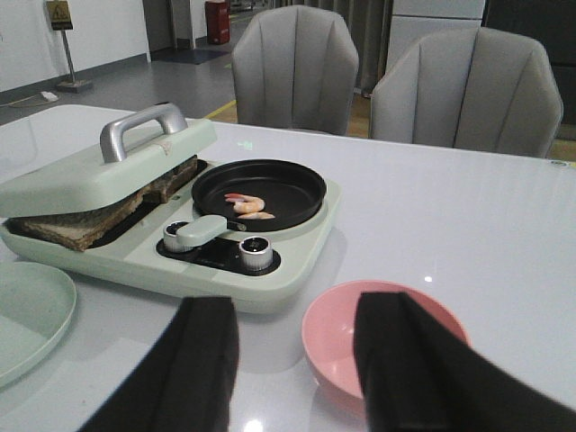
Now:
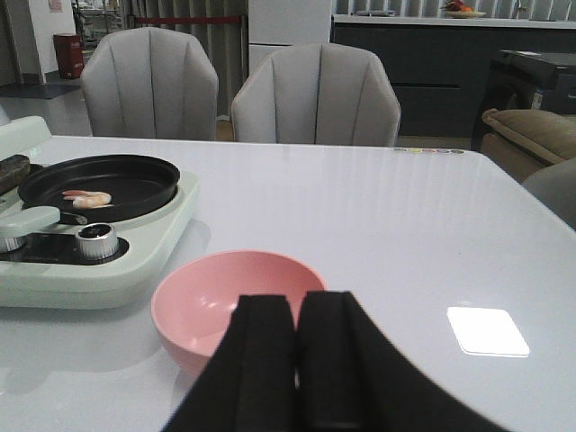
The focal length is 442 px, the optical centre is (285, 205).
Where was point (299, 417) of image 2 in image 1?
on the gripper
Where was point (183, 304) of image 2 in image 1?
[324, 323]
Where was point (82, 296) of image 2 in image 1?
[241, 302]
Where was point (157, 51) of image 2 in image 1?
[303, 31]
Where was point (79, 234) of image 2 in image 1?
[242, 246]
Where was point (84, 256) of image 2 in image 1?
[244, 266]
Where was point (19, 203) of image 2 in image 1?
[190, 202]
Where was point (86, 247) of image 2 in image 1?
[247, 259]
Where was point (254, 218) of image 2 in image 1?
[390, 232]
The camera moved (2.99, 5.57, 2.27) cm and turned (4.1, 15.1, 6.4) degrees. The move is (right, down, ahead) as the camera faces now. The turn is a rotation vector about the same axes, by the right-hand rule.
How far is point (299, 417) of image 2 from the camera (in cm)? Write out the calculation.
In image 1: it moves with the camera, so can't triangulate
Estimated depth ~ 7.7 cm
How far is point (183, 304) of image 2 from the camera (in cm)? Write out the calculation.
In image 1: (324, 323)
Lens distortion: small
With the camera's turn undone = (324, 323) rotated by (-4.1, -15.1, -6.4) degrees = (222, 360)
Disparity in y = 360 - 304 = 56 px
Pixels from centre = 360 - 205 = 155 px
Depth = (focal length * move down - pixels from centre * move ahead) / disparity = (442 * 5.57 - 155 * 2.27) / 56 = (2461.94 - 351.85) / 56 = 2110.09 / 56 = 37.7 cm
